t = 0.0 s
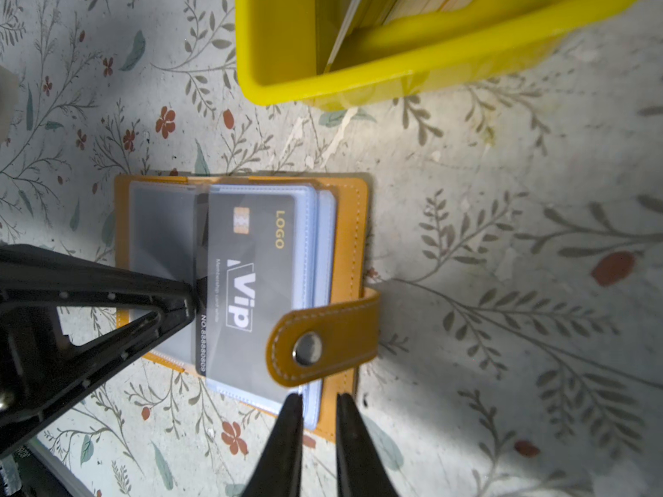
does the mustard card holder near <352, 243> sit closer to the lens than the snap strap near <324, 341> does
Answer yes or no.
No.
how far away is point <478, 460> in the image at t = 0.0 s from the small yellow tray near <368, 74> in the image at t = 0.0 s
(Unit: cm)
12.4 cm.
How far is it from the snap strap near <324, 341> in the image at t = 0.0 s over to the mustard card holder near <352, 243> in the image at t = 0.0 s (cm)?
4.1 cm.
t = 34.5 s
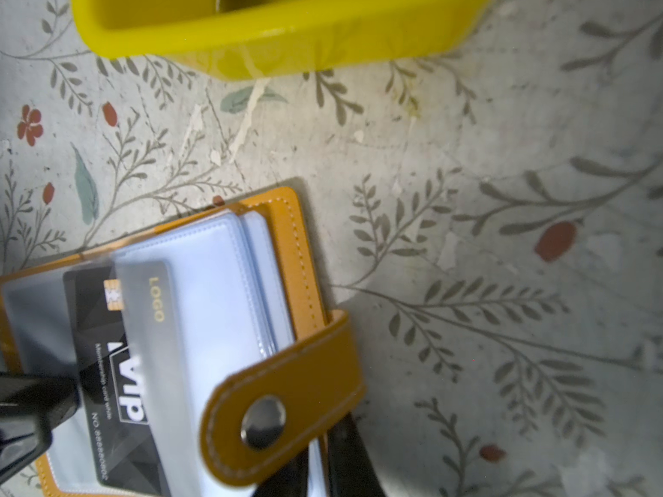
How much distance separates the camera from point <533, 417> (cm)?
8.4 cm.
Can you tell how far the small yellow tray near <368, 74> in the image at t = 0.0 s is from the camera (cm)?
7.1 cm.
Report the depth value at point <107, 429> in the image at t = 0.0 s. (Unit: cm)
21.1 cm.
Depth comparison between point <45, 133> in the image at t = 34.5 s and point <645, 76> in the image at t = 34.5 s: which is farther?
Point <45, 133> in the image at t = 34.5 s.
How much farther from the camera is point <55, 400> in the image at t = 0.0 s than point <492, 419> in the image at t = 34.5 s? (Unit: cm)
2.5 cm.
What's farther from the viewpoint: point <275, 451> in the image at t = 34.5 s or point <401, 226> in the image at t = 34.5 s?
Point <401, 226> in the image at t = 34.5 s.
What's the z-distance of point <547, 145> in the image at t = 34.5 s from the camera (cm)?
7.6 cm.
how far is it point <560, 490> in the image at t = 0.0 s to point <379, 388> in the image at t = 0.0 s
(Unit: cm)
6.2 cm.
